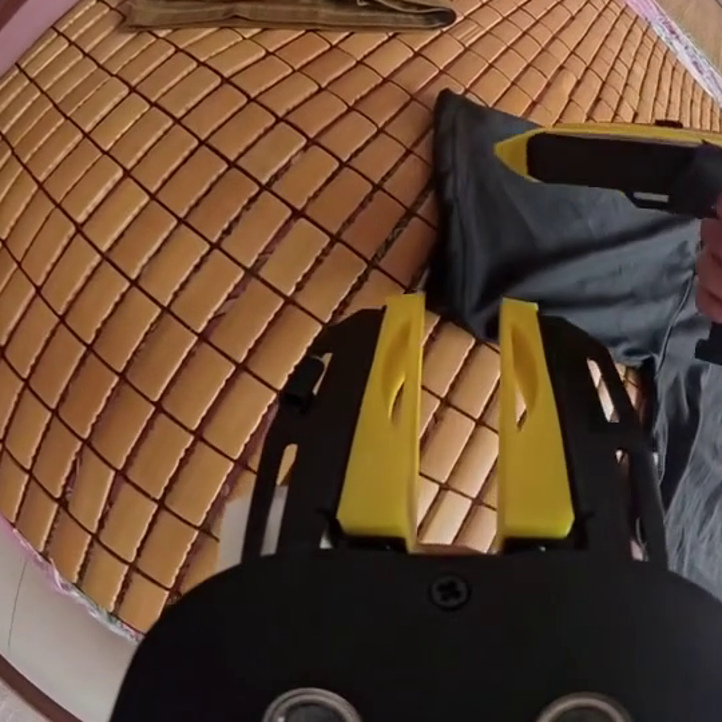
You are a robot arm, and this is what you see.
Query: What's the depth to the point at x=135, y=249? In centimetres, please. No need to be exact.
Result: Approx. 17 cm
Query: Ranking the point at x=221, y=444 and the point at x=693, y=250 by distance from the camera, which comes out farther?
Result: The point at x=693, y=250
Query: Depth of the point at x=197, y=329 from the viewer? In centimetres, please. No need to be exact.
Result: Approx. 18 cm
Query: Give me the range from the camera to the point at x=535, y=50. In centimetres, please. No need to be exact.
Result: Approx. 23 cm
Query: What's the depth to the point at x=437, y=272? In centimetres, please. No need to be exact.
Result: Approx. 20 cm
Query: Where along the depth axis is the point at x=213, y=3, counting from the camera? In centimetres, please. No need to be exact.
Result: Approx. 18 cm
